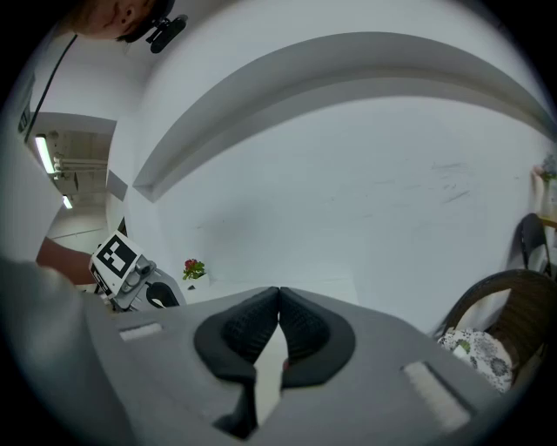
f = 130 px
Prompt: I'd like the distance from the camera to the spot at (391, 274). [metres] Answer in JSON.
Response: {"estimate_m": 0.342}

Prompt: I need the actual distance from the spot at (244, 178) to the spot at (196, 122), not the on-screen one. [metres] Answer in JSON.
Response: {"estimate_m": 0.357}

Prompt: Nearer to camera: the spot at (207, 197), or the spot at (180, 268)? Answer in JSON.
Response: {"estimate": "spot at (207, 197)"}

